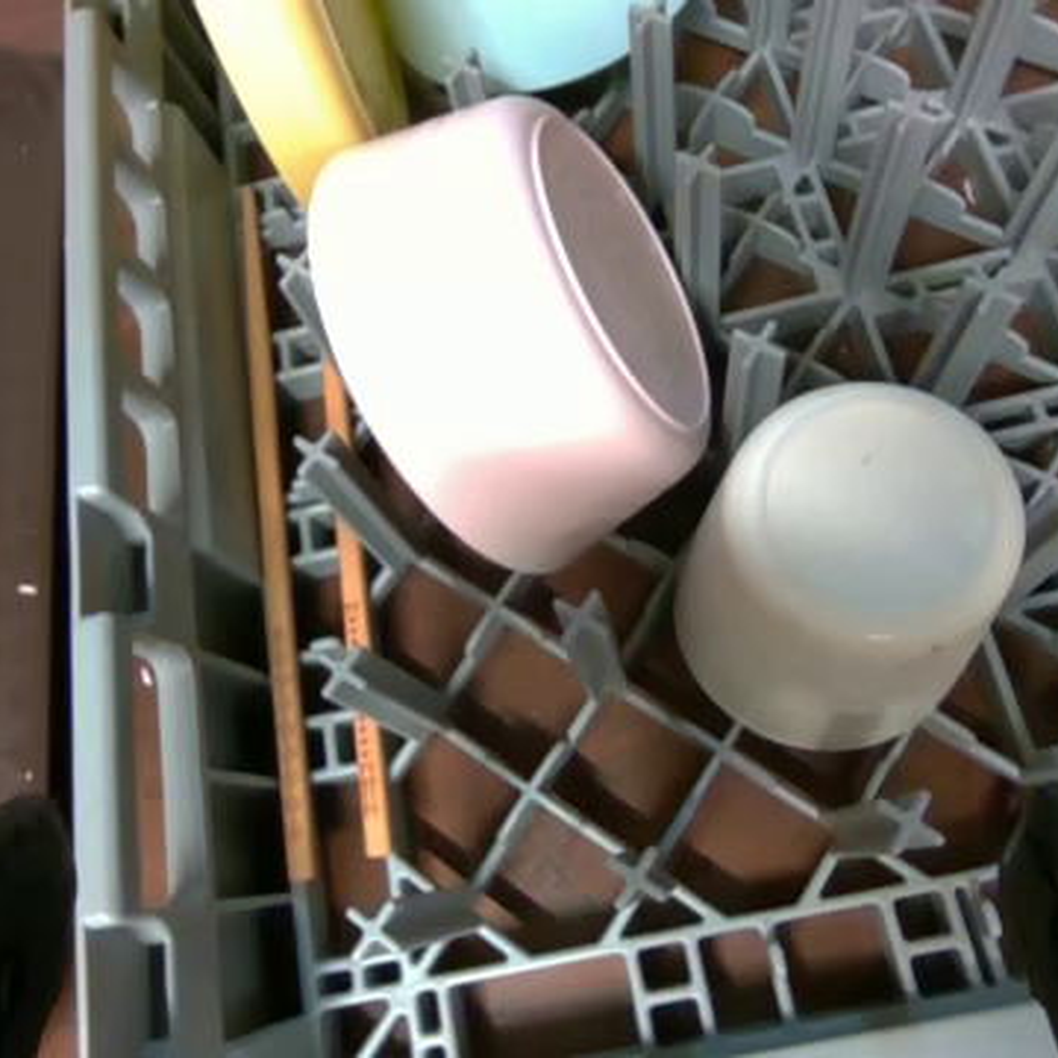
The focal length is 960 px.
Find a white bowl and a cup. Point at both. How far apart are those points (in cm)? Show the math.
White bowl: pixel (504, 307), depth ≈ 19.0 cm
Cup: pixel (856, 553), depth ≈ 18.1 cm
Gap in the image plane ≈ 8.3 cm
Depth gap = 19.0 - 18.1 = 0.9 cm
Straight-line distance = sqrt(gap in the image plane^2 + depth gap^2) = sqrt(8.3^2 + 0.9^2) = 8.3 cm
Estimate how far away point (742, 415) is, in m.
0.237
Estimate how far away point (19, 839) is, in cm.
8.6
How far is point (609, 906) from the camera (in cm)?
27.0
